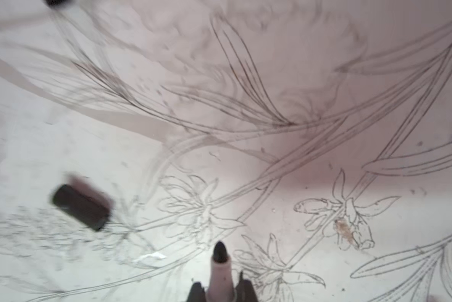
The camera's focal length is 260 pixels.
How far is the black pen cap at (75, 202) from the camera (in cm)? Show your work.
Real size ≈ 3.6 cm
Edges: (56, 191), (106, 221)
Size in pixels = √((106 - 56)² + (221 - 191)²) = 58 px
Depth = focal length · real size / size in pixels = 260 · 3.6 / 58 = 16.1 cm
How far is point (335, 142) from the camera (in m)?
0.12
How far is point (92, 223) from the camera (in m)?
0.15
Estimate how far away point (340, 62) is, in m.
0.12
